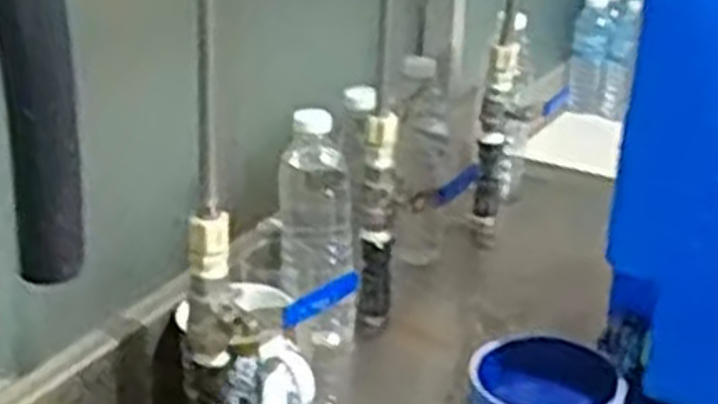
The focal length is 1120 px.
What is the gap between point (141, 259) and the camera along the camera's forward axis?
0.96 metres

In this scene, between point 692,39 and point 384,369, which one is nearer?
point 692,39

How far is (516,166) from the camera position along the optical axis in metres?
1.27

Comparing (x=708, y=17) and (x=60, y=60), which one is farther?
(x=708, y=17)

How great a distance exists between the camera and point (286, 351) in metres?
0.81

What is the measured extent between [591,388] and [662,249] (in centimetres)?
14.0

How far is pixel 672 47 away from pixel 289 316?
338 mm

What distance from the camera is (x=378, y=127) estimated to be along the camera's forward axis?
940 mm

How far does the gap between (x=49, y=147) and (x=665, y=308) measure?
65.4 centimetres

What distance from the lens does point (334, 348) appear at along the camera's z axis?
0.98m

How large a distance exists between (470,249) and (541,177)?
20.2 centimetres

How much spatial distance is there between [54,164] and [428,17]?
40.04 inches

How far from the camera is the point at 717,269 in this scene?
2.740 ft

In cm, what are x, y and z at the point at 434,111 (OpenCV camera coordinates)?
(7.2, -8.6, 107.5)

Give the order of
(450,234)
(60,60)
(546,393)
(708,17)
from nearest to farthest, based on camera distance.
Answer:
(60,60) < (708,17) < (546,393) < (450,234)

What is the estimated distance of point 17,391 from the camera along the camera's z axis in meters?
0.78

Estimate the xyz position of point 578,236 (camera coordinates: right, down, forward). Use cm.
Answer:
(22.2, 3.5, 114.4)

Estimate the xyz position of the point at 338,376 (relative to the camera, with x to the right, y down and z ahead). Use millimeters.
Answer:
(-19, 155, 997)

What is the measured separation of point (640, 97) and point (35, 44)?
2.049ft

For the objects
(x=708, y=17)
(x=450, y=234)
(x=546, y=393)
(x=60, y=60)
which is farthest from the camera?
(x=450, y=234)

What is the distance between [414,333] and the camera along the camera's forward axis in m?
1.00

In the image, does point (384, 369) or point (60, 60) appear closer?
point (60, 60)

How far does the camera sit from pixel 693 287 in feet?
2.80
